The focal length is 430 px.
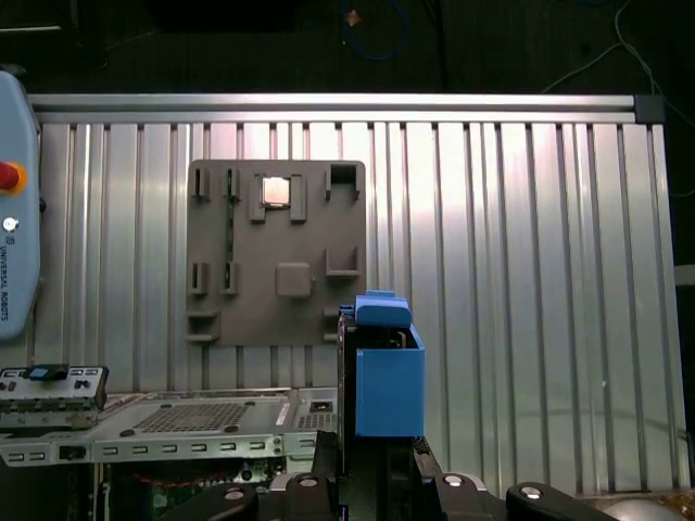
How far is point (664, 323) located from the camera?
1.719 feet

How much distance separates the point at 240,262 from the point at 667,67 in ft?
5.46

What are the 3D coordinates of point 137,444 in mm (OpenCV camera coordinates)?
(-158, 135, 321)

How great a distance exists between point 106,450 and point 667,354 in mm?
609

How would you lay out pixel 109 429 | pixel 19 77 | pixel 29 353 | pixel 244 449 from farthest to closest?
pixel 19 77, pixel 29 353, pixel 109 429, pixel 244 449

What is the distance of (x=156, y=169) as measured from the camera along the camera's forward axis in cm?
50.9

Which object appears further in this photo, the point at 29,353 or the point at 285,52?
the point at 285,52

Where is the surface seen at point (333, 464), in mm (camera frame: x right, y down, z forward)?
(-4, 59, 127)

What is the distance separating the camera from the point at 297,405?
1.387 feet

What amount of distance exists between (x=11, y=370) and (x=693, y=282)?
1.29m

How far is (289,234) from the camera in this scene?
503mm

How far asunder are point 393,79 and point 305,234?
3.459ft

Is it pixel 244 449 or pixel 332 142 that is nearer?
pixel 244 449

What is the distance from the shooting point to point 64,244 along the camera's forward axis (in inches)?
19.58

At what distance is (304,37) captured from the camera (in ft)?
4.49

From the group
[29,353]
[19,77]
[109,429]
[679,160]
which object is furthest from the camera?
[679,160]

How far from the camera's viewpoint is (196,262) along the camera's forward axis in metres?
0.48

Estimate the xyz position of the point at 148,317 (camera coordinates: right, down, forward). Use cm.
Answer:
(-23.1, 6.0, 49.5)

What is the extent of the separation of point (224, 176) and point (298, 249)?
0.393 ft

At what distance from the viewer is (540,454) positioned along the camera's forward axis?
50.6 centimetres

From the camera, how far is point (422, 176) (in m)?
0.53

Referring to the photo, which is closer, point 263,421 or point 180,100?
point 263,421

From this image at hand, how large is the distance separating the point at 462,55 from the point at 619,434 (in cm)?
126.0
